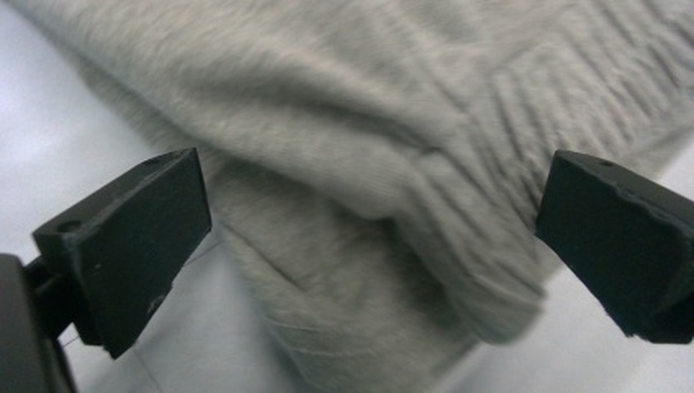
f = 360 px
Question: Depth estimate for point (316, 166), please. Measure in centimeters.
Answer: The range from the camera to point (316, 166) is 7 cm.

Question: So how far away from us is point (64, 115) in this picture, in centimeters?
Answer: From the lens, point (64, 115) is about 11 cm away.

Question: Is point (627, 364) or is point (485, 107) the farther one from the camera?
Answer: Of point (627, 364) and point (485, 107), the one with the larger depth is point (627, 364).

